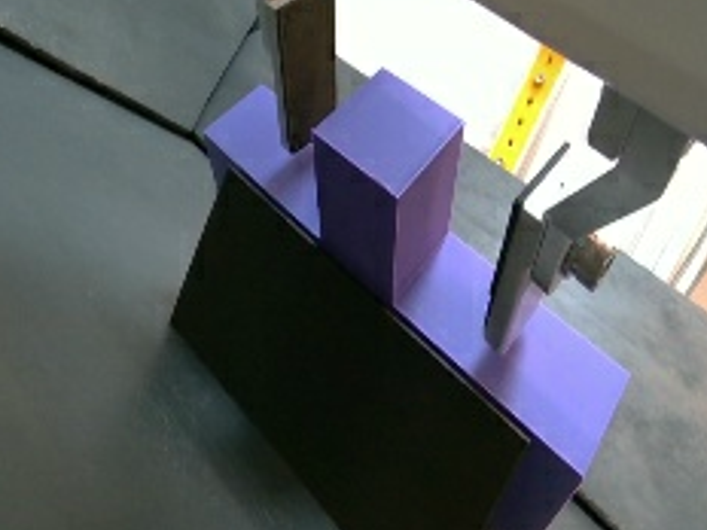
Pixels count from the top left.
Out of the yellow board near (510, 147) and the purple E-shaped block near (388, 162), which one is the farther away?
The yellow board
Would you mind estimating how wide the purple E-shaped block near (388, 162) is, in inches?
1.9 inches
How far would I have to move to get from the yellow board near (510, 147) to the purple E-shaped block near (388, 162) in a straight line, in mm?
452 millimeters
